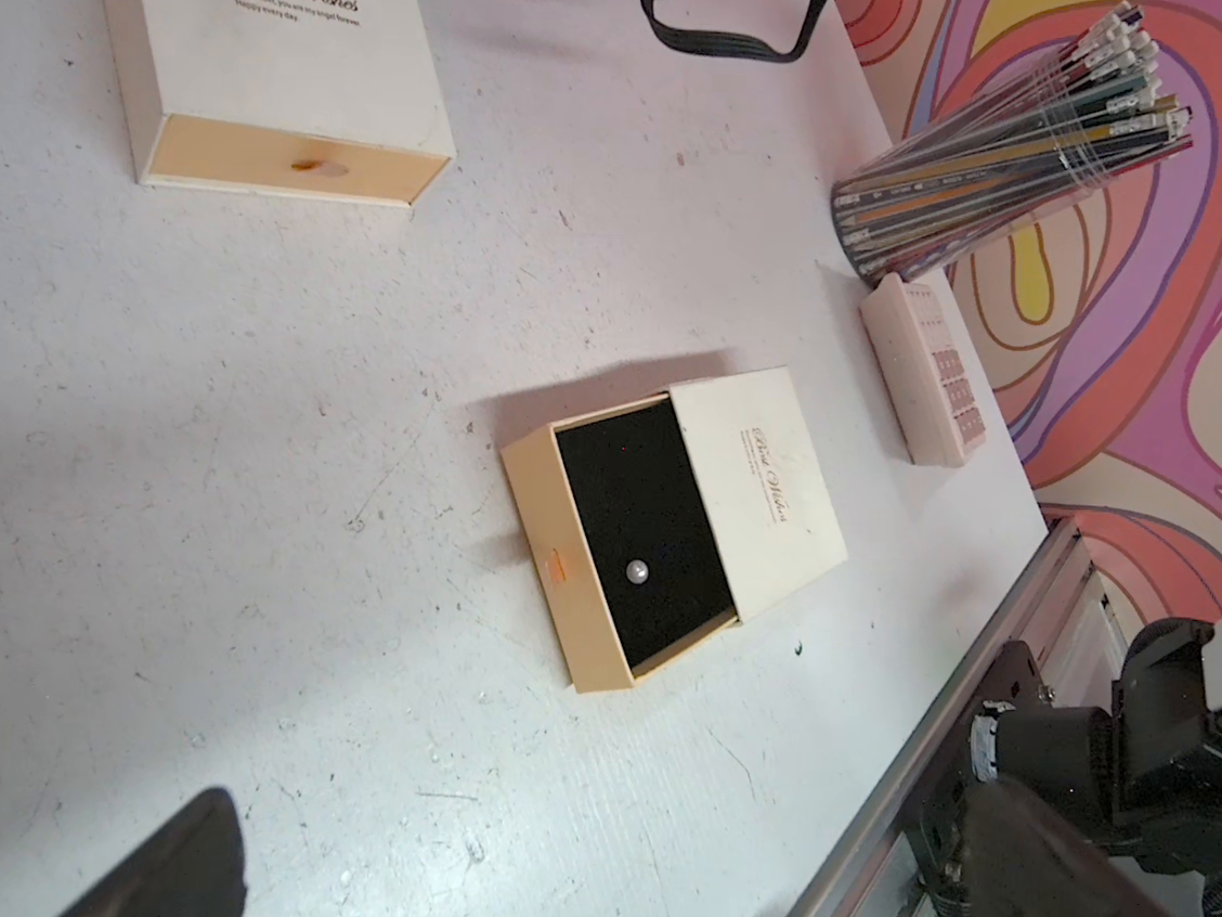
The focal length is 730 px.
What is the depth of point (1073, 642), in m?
0.570
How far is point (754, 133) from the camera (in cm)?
47.0
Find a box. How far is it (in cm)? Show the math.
Position in the image: (673, 495)
Edges: (639, 401), (715, 632)
Size in the image = √((715 - 639)² + (632 - 401)²) = 243 px
Physical size ≈ 8.8 cm
Distance = focal length × physical size / size in the image = 730 × 8.8 / 243 = 26.4 cm
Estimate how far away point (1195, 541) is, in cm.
59.2
